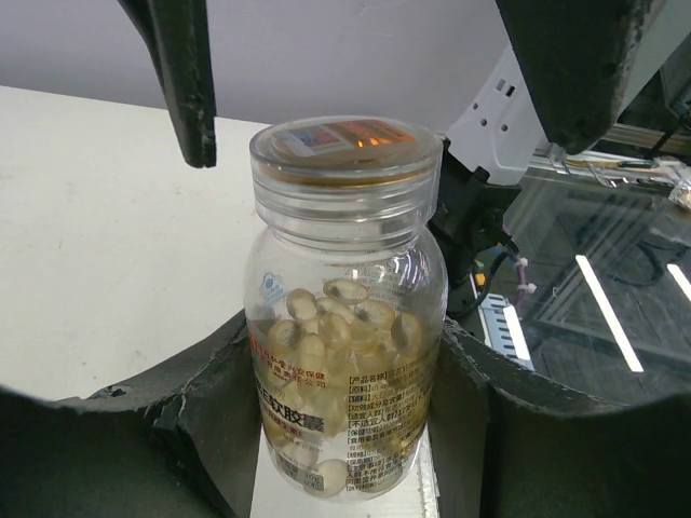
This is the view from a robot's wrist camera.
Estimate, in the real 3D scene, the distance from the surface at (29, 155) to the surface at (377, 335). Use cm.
57.8 cm
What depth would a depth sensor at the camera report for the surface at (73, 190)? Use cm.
47.2 cm
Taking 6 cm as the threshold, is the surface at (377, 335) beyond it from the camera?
yes
